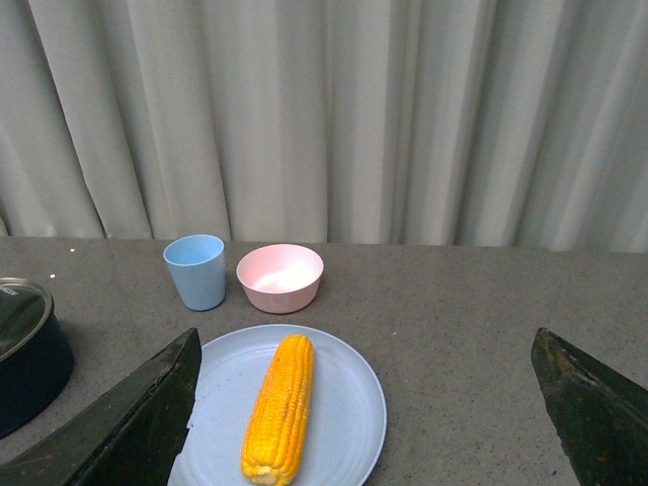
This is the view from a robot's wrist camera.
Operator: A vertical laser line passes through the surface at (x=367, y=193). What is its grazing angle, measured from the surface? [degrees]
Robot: About 3 degrees.
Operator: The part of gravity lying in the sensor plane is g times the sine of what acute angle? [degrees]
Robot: About 61 degrees.
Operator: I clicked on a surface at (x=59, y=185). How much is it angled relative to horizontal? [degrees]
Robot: About 82 degrees.
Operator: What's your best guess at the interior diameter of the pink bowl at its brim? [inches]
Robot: About 4.5 inches.
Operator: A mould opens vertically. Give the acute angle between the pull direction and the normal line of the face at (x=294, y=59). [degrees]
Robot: About 88 degrees.
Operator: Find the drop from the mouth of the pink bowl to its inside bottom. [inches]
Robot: About 1.7 inches.
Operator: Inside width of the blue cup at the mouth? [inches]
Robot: About 2.9 inches.
